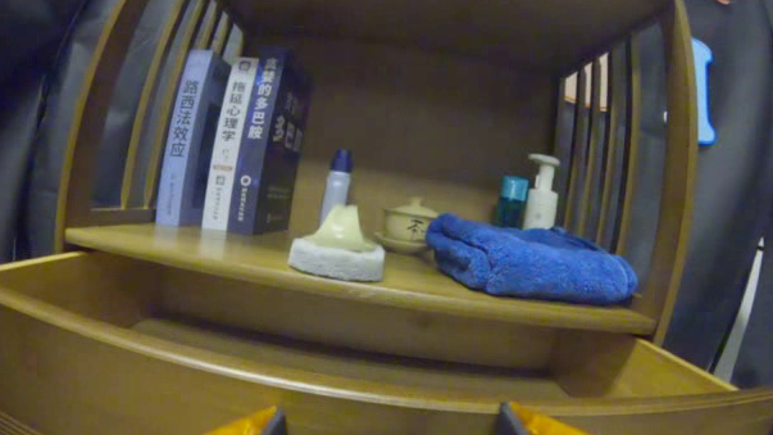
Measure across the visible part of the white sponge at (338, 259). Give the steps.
Actual size ≈ 7.1 cm
Opposite edges: (288, 255), (382, 264)
Size in pixels = √((382 - 288)² + (264 - 255)²) = 94 px
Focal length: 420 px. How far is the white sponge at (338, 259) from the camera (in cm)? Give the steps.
Distance from the camera = focal length × actual size / size in pixels = 420 × 7.1 / 94 = 31.7 cm
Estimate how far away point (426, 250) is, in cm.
54.2
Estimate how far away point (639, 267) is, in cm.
73.0
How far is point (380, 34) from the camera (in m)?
0.567
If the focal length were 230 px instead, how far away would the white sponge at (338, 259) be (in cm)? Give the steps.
Distance from the camera = focal length × actual size / size in pixels = 230 × 7.1 / 94 = 17.4 cm
